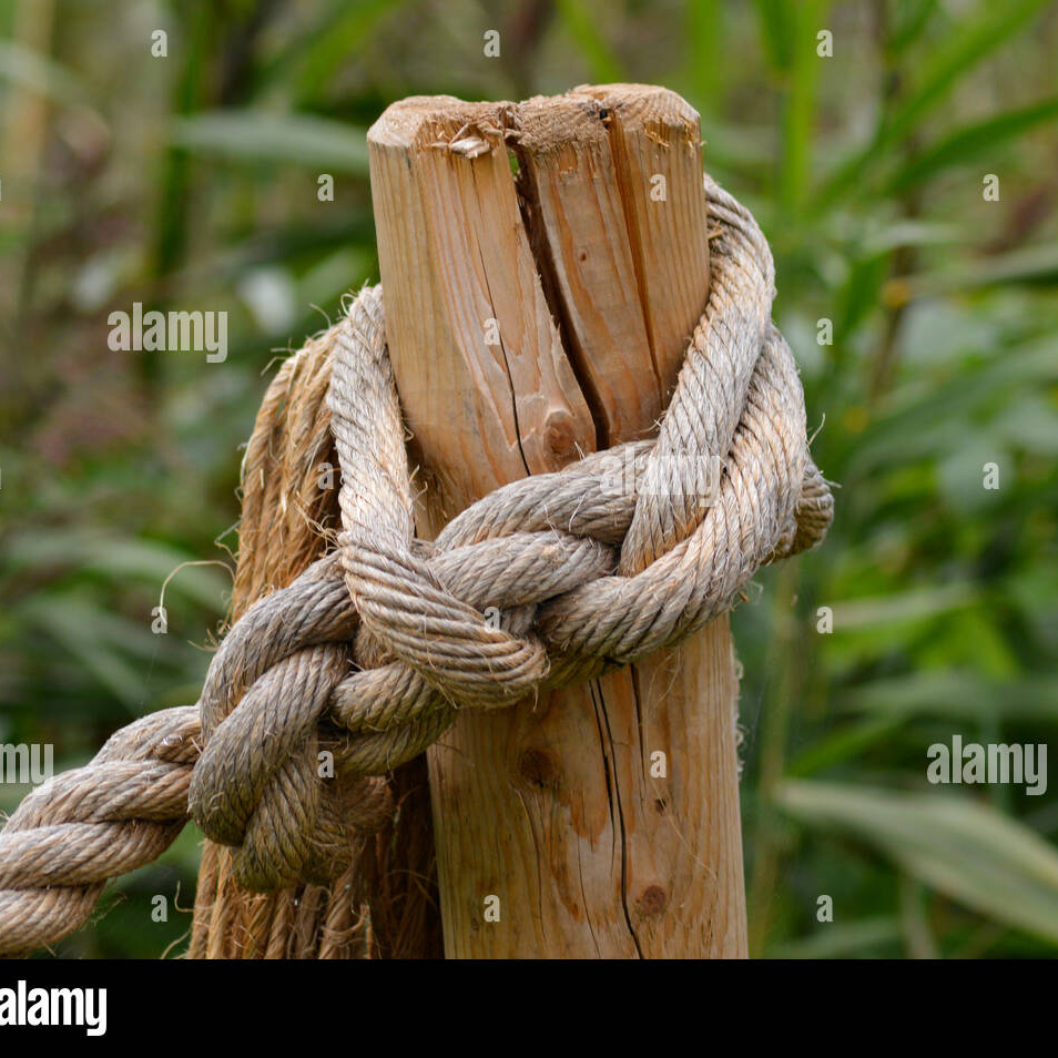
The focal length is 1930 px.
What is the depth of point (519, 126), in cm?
52.8
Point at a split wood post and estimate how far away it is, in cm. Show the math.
Location: (535, 403)
Edge pixels: (520, 107), (607, 950)
Apparent size = √((607 - 520)² + (950 - 107)²) = 847 px
Real size ≈ 23.7 cm
Depth = focal length × real size / apparent size = 1930 × 23.7 / 847 = 54.0 cm
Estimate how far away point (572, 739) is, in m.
0.538
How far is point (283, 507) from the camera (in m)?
0.566
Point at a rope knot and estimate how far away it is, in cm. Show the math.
Location: (496, 578)
Edge pixels: (190, 803), (790, 365)
Apparent size = √((790 - 190)² + (803 - 365)²) = 743 px
Real size ≈ 20.1 cm
Depth = focal length × real size / apparent size = 1930 × 20.1 / 743 = 52.2 cm
